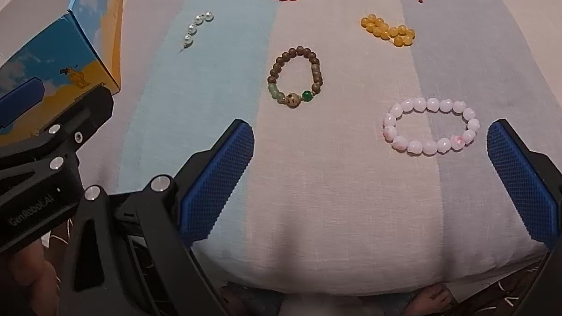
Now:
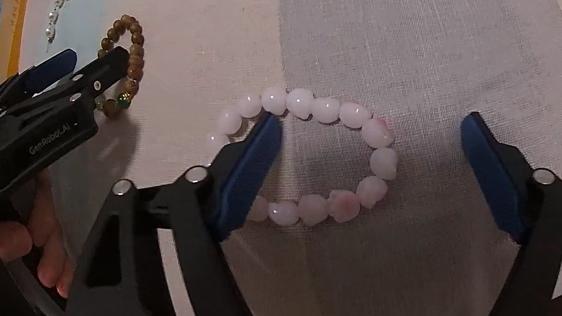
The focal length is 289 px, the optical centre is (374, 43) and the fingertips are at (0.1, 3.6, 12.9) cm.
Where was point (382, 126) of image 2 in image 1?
[473, 110]
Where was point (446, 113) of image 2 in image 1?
[493, 110]
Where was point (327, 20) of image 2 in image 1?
[438, 69]
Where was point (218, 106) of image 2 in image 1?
[386, 103]
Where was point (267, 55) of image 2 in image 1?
[411, 82]
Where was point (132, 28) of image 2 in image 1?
[310, 55]
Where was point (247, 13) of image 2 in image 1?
[396, 62]
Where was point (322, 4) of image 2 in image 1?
[434, 61]
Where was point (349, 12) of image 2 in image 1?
[447, 66]
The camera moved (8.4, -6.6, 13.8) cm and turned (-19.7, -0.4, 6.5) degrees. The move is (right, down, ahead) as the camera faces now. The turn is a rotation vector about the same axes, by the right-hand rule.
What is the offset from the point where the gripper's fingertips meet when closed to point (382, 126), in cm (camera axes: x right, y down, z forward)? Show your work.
Same point in image 1: (473, 110)
Lens distortion: small
With the camera's turn undone = (473, 110) rotated by (19.7, 0.4, -6.5) degrees = (475, -2)
Disparity in y = -2 - 126 = -128 px
Pixels from centre = -2 - 43 = -45 px
Depth = (focal length · move down - pixels from centre · move ahead) / disparity = (289 · (-6.6) - (-45) · 13.8) / (-128) = (-1907.4 - (-621)) / (-128) = -1286.4 / (-128) = 10.1 cm
Right of the camera = (x - centre x) · depth / focal length = (382 - 374) · 10.1 / 289 = 0.3 cm
Down from the camera = (y - centre y) · depth / focal length = (126 - 43) · 10.1 / 289 = 2.9 cm
From the fingertips = (right, down, depth) - fingertips = (0.3, 2.9, 10.1) - (0.1, 3.6, 12.9) = (0.2, -0.7, -2.8) cm
Between the fingers? maybe
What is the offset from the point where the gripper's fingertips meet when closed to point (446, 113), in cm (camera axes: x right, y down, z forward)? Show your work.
Same point in image 1: (493, 110)
Lens distortion: small
With the camera's turn undone = (493, 110) rotated by (19.7, 0.4, -6.5) degrees = (495, -4)
Disparity in y = -4 - 113 = -117 px
Pixels from centre = -4 - 43 = -47 px
Depth = (focal length · move down - pixels from centre · move ahead) / disparity = (289 · (-6.6) - (-47) · 13.8) / (-117) = (-1907.4 - (-648.6)) / (-117) = -1258.8 / (-117) = 10.8 cm
Right of the camera = (x - centre x) · depth / focal length = (446 - 374) · 10.8 / 289 = 2.7 cm
Down from the camera = (y - centre y) · depth / focal length = (113 - 43) · 10.8 / 289 = 2.6 cm
From the fingertips = (right, down, depth) - fingertips = (2.7, 2.6, 10.8) - (0.1, 3.6, 12.9) = (2.6, -1.0, -2.1) cm
Between the fingers? maybe
